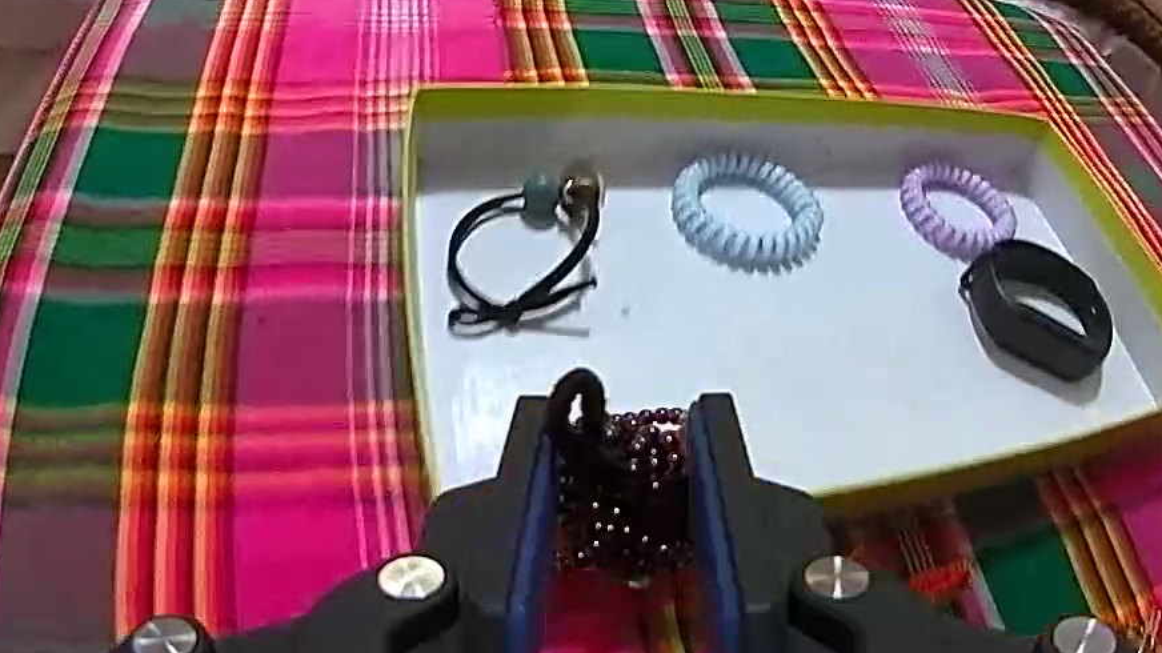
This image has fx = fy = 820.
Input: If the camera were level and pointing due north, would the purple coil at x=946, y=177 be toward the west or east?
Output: East
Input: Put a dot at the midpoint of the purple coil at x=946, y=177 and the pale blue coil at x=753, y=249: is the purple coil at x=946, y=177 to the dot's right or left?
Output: Right
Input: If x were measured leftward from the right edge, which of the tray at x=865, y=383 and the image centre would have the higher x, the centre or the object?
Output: The centre
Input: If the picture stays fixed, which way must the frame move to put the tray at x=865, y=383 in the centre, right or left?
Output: Right
